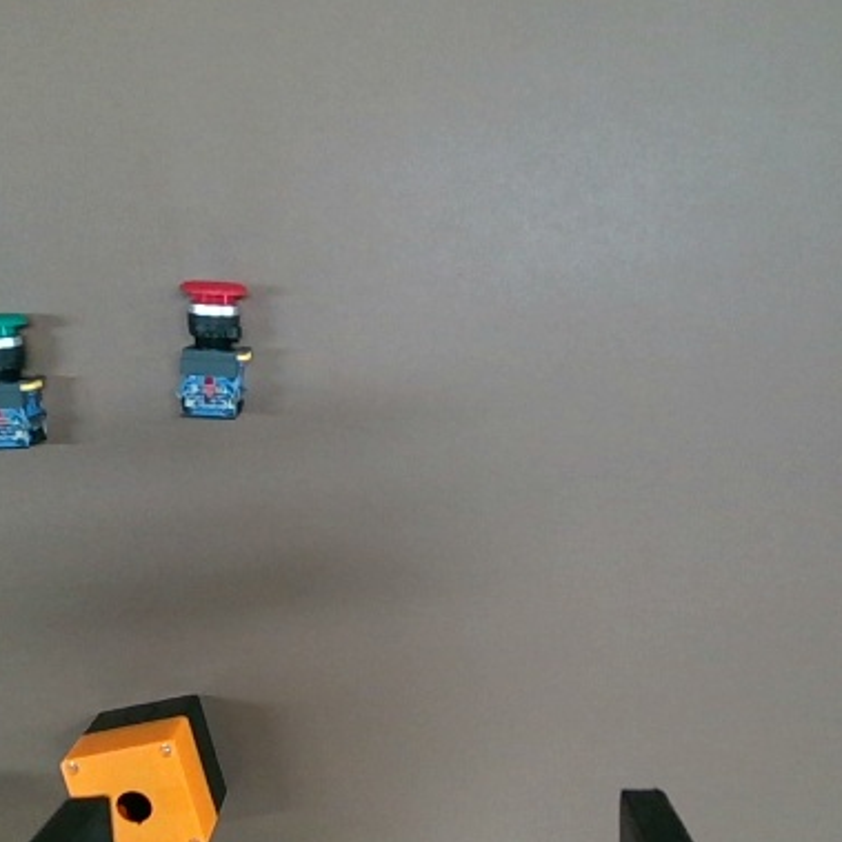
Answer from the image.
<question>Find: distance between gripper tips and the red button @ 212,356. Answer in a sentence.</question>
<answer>The distance separating the red button @ 212,356 from the fingertips is 37.5 cm.</answer>
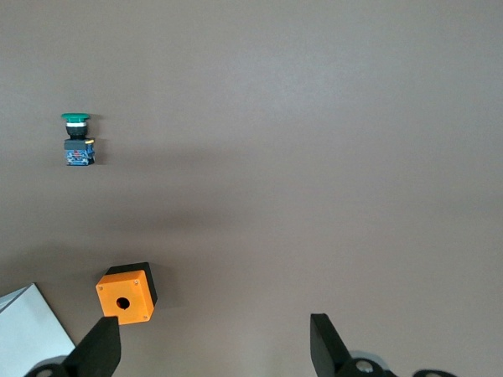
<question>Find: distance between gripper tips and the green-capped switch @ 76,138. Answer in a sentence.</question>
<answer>The distance separating the green-capped switch @ 76,138 from the fingertips is 42.9 cm.</answer>
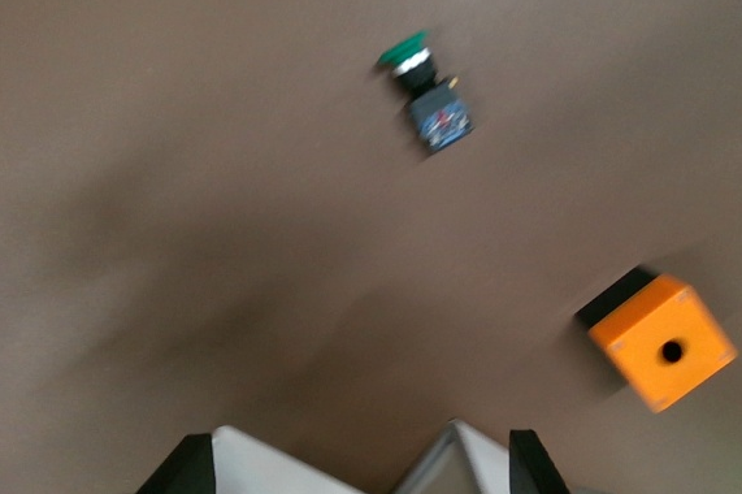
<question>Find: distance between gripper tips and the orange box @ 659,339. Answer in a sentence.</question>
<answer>The distance separating the orange box @ 659,339 from the fingertips is 29.7 cm.</answer>
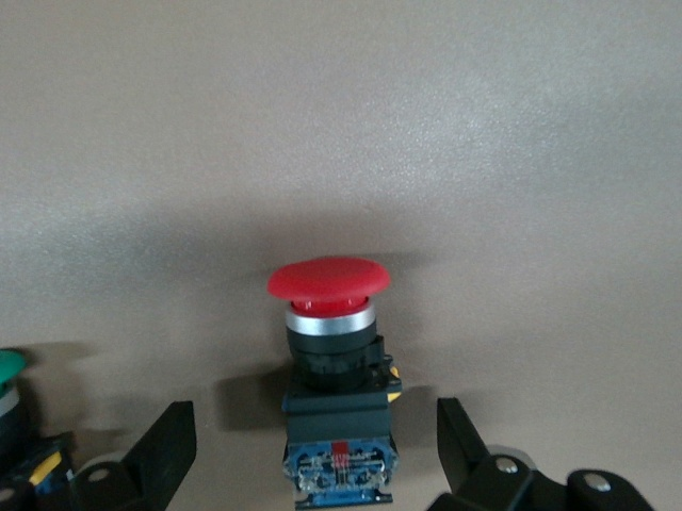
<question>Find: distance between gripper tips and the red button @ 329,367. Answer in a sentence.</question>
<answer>The distance separating the red button @ 329,367 from the fingertips is 4.5 cm.</answer>
